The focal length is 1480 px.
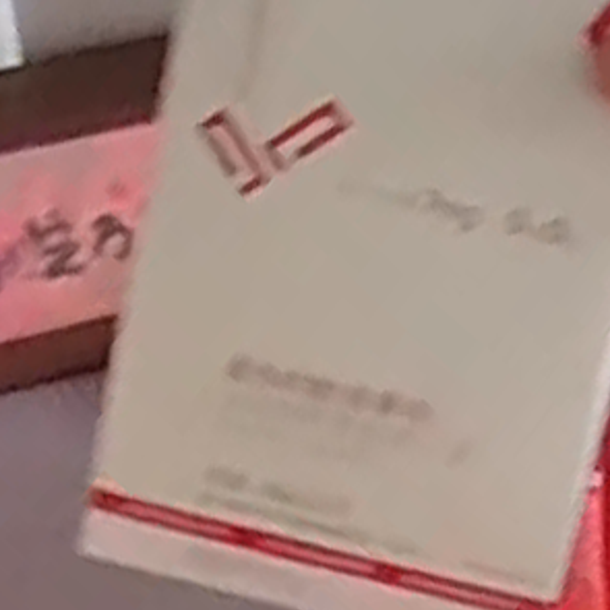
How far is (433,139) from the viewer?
0.354 meters

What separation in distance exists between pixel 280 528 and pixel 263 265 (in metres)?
0.066

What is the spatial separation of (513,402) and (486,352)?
0.046 ft

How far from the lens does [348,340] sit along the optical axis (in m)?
0.360

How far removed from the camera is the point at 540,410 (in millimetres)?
356

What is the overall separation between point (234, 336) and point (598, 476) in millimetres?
227

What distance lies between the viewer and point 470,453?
14.11 inches

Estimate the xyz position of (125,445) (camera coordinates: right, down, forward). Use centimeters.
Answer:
(-4.6, 3.6, 37.8)

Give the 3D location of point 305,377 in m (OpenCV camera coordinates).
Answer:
(0.000, 0.018, 0.365)

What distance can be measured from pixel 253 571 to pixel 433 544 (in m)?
0.046

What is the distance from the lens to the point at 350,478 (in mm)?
361

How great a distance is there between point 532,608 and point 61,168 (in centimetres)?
27.8

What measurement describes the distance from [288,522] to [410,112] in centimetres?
10.5

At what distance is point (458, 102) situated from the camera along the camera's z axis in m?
0.352

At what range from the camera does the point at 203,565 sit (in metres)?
0.373

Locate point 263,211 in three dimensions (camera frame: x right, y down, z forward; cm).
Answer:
(-1.0, -2.2, 36.0)

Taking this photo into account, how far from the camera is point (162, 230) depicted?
0.369 metres

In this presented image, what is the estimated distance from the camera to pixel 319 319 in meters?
0.360
